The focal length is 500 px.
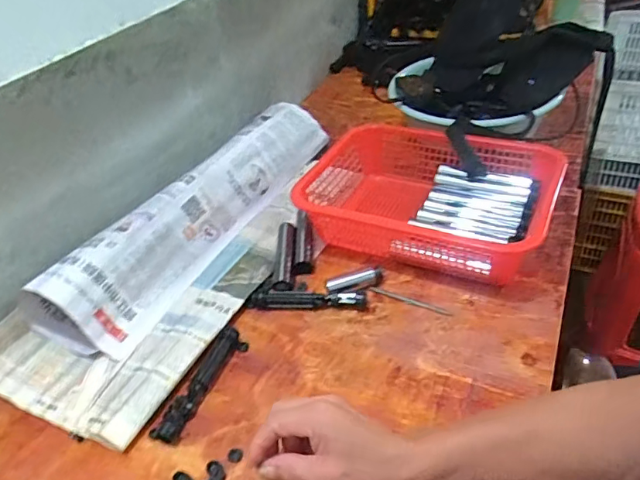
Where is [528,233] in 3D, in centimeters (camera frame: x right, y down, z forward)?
(28.4, -0.9, 66.2)

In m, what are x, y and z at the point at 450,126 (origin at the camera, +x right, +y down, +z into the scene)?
(0.205, -0.178, 0.772)

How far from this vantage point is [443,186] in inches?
28.94

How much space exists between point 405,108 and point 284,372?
0.489m

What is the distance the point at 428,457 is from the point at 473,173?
17.27 inches

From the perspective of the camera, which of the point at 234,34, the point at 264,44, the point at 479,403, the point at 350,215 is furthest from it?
the point at 264,44

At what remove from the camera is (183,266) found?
70.6 centimetres

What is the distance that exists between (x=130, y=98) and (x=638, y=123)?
1114 millimetres

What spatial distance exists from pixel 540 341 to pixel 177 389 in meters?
0.406

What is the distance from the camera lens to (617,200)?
1.265 m

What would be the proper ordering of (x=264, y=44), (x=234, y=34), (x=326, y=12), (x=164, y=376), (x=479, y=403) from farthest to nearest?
(x=326, y=12), (x=264, y=44), (x=234, y=34), (x=164, y=376), (x=479, y=403)

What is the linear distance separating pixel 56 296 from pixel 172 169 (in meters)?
0.306

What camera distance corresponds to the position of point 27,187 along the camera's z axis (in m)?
0.608

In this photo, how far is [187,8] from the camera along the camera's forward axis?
0.759m

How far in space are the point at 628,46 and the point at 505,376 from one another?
130.3 cm

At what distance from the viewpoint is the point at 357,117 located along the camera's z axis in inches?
40.17

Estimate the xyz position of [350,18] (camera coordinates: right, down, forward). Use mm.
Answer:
(79, -554, 1243)

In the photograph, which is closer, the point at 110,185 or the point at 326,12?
the point at 110,185

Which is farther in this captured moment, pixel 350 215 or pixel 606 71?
pixel 606 71

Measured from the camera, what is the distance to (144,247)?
2.155 feet

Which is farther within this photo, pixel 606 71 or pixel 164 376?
pixel 606 71

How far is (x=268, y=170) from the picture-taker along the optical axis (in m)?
0.827

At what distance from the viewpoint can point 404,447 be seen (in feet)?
1.377
